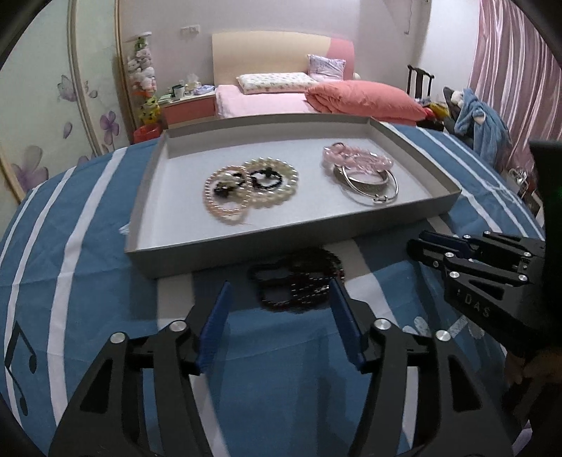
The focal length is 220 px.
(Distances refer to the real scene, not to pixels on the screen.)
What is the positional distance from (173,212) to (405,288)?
0.682 ft

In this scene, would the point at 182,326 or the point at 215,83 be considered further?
the point at 215,83

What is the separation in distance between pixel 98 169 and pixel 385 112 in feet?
4.36

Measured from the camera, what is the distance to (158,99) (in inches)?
59.02

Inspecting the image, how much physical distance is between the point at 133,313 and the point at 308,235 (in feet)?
0.45

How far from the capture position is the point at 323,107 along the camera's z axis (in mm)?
1193

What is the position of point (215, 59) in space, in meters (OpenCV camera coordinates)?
(-0.577, -1.507, 1.446)

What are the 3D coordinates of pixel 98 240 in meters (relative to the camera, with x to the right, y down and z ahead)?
(-0.178, 0.012, 0.156)

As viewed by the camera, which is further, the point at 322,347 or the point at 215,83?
the point at 215,83

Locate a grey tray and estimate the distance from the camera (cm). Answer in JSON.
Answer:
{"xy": [281, 242], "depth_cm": 14.4}

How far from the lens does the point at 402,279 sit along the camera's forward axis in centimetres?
14.8

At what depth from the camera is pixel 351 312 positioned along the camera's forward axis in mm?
84

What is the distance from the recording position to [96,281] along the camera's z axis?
0.424 feet

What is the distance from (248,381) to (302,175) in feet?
0.65

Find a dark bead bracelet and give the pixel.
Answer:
[299, 281]

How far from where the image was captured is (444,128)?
161.4cm

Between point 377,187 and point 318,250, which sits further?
point 377,187

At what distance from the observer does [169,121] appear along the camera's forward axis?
4.984 feet

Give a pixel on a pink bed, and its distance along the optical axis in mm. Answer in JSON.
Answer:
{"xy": [281, 102], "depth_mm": 1311}

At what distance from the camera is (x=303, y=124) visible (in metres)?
0.29
